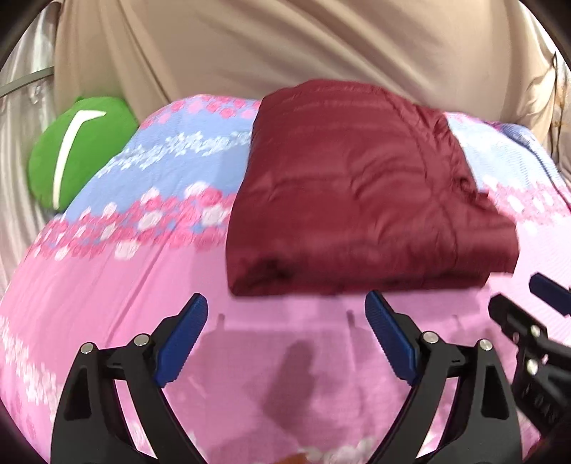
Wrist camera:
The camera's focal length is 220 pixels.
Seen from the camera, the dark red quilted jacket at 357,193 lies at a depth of 13.9 centimetres.
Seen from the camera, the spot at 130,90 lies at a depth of 39.2 centimetres.
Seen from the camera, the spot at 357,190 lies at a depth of 14.1 centimetres.
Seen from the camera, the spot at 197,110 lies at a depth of 41.1 centimetres.
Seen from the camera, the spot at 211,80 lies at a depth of 40.8 centimetres.
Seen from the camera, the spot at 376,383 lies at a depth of 10.6 centimetres.
